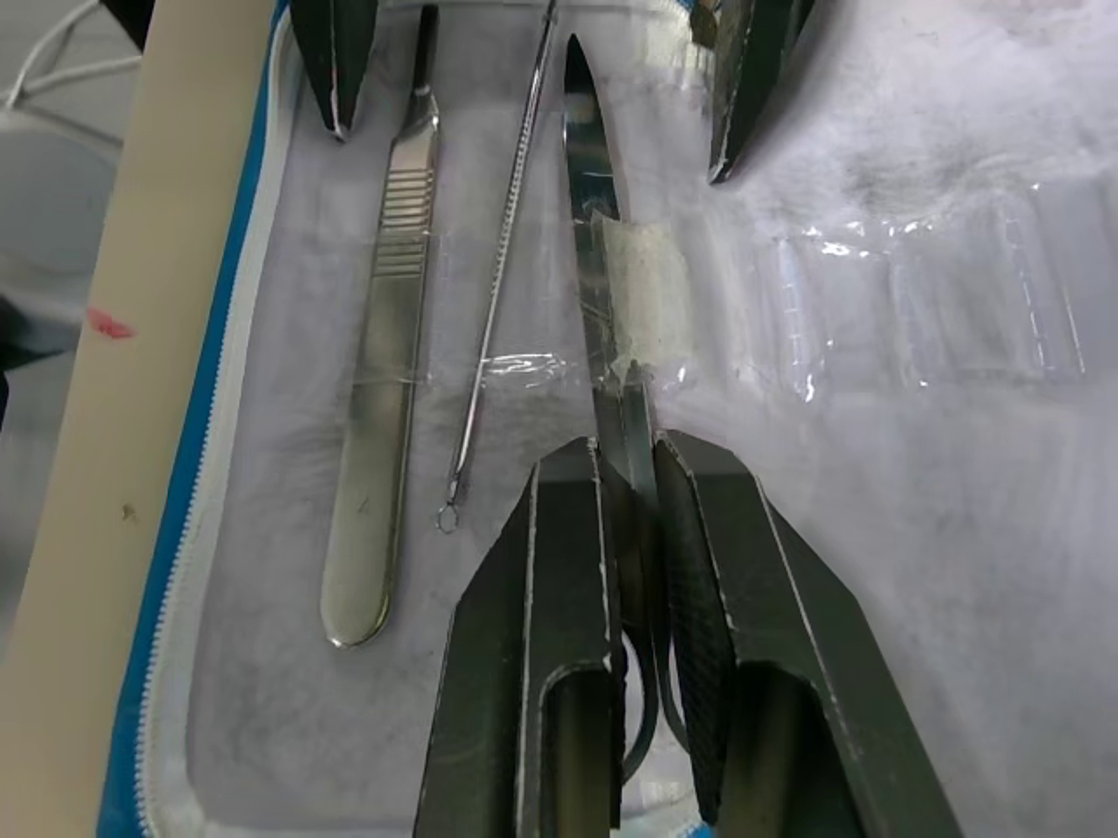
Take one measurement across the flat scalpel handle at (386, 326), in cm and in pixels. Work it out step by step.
Real size ≈ 1.1 cm
Edge pixels: (363, 324), (420, 331)
Size in pixels = √((420 − 363)² + (331 − 324)²) = 57 px
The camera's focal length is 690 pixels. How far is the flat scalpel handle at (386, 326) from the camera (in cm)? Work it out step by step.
Distance from the camera = focal length × real size ÷ size in pixels = 690 × 1.1 ÷ 57 = 13.3 cm
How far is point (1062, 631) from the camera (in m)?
0.096
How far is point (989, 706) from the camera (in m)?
0.094
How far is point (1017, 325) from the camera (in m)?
0.112
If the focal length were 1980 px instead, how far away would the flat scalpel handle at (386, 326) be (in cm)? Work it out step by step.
Distance from the camera = focal length × real size ÷ size in pixels = 1980 × 1.1 ÷ 57 = 38.2 cm
